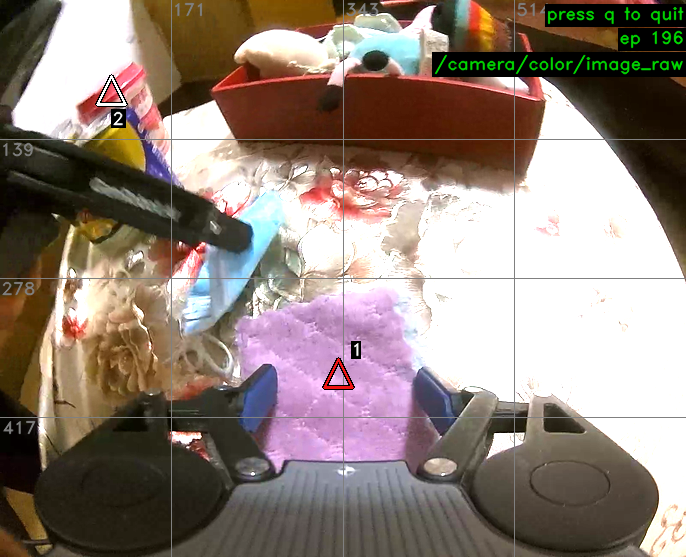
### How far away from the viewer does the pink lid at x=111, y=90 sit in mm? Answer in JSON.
{"result_mm": 183}

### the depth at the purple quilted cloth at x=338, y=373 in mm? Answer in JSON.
{"result_mm": 167}

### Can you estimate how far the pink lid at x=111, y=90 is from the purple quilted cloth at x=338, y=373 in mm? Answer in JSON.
{"result_mm": 311}

